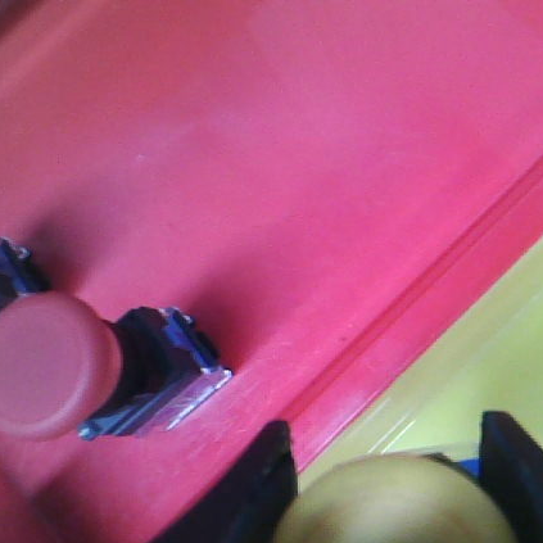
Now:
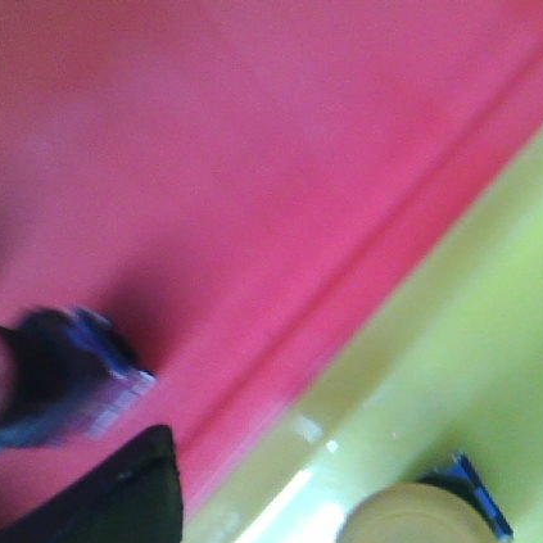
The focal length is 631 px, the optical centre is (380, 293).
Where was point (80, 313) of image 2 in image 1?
[174, 311]
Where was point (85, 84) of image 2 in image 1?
[179, 98]
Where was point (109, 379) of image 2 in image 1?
[200, 376]
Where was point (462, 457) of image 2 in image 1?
moved
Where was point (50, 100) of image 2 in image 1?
[146, 112]
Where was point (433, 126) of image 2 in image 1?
[506, 152]
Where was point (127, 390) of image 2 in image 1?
[211, 386]
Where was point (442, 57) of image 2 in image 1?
[517, 88]
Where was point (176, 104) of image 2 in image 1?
[264, 121]
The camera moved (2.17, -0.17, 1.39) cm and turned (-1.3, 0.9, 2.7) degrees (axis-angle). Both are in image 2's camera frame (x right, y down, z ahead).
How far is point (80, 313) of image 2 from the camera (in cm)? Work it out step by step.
In image 1: (174, 311)
Lens distortion: small
Corrected for the turn = (174, 311) rotated by (1.3, -0.9, -2.7) degrees = (164, 307)
Parallax in x = 164 - 80 = 84 px
Pixels from centre = 164 - 380 = -216 px
Depth = (focal length * move right - pixels from centre * move ahead) / parallax = (631 * 2.17 - (-216) * 1.39) / 84 = (1369.27 - (-300.24)) / 84 = 1669.51 / 84 = 19.9 cm
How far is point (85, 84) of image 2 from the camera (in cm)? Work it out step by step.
In image 1: (179, 98)
Lens distortion: small
Corrected for the turn = (179, 98) rotated by (1.3, -0.9, -2.7) degrees = (157, 91)
Parallax in x = 157 - 85 = 72 px
Pixels from centre = 157 - 380 = -223 px
Depth = (focal length * move right - pixels from centre * move ahead) / parallax = (631 * 2.17 - (-223) * 1.39) / 72 = (1369.27 - (-309.97)) / 72 = 1679.24 / 72 = 23.3 cm
